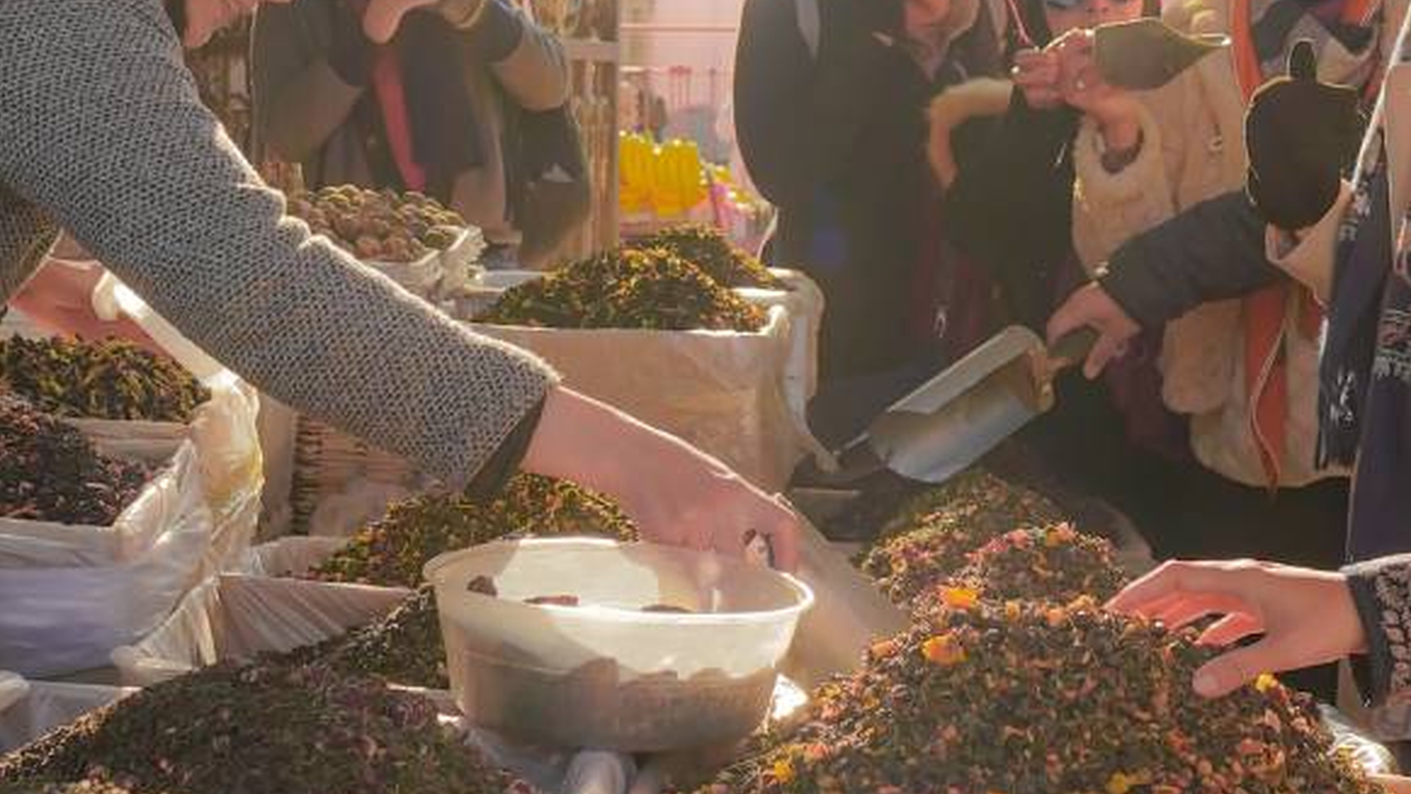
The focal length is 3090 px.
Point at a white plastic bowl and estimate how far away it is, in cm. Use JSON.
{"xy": [615, 644], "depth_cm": 201.7}
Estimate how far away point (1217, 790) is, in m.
1.920
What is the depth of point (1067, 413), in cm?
336.4
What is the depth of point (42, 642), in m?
2.108
